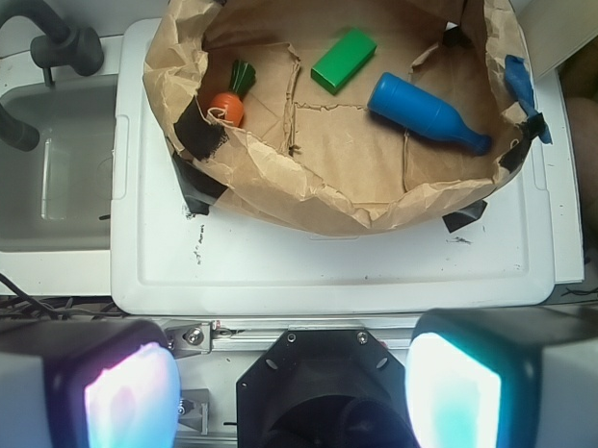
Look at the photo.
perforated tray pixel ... No perforated tray in view
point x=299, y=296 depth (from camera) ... 281 millimetres
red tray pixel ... Can't see any red tray
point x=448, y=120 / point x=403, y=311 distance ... 168 millimetres
